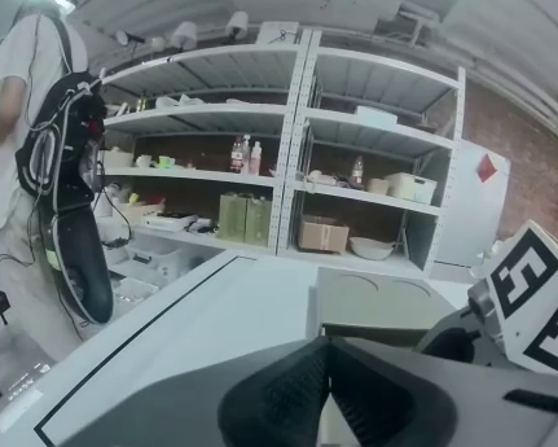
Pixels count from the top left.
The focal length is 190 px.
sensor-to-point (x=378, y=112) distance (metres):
0.947
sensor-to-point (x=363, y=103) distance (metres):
1.464
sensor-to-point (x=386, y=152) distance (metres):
1.468
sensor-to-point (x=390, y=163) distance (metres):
1.508
